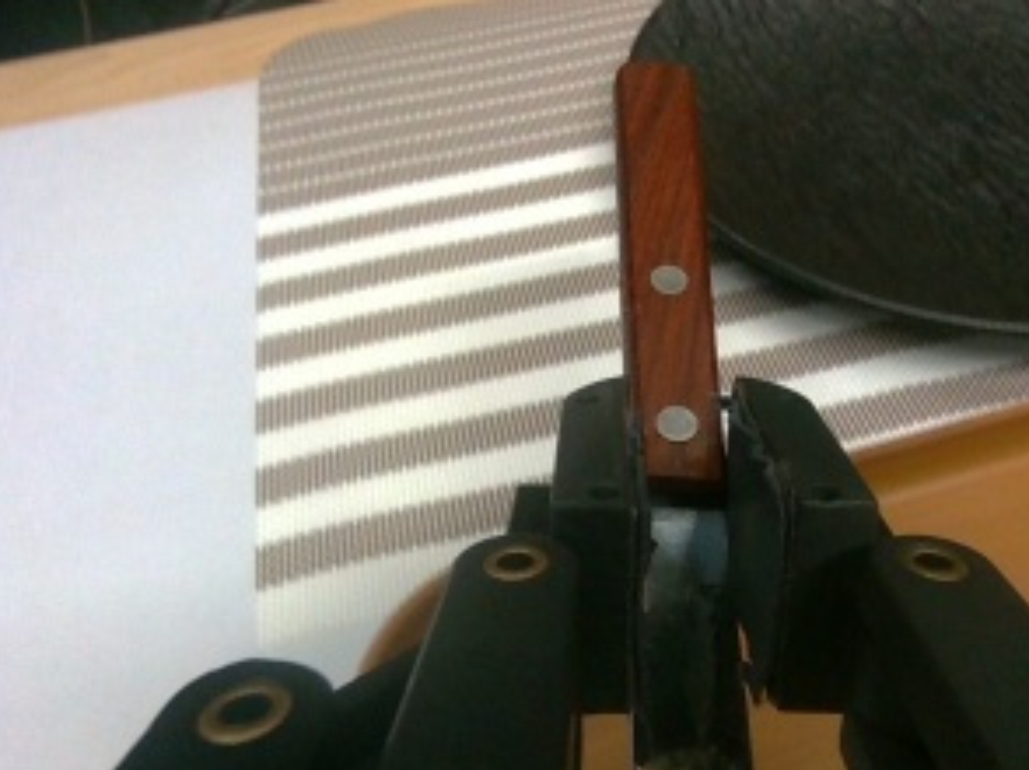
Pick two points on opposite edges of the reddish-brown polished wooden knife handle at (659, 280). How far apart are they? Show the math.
Real size ≈ 1.3 cm
Edges: (623, 283), (710, 277)
Apparent size = √((710 − 623)² + (283 − 277)²) = 87 px
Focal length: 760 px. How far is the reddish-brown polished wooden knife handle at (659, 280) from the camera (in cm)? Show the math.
Depth = focal length × real size / apparent size = 760 × 1.3 / 87 = 11.4 cm
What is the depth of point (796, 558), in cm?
7.5
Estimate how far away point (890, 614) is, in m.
0.067
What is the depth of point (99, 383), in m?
0.215
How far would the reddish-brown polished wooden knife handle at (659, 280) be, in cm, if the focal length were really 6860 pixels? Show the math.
Depth = focal length × real size / apparent size = 6860 × 1.3 / 87 = 102.5 cm
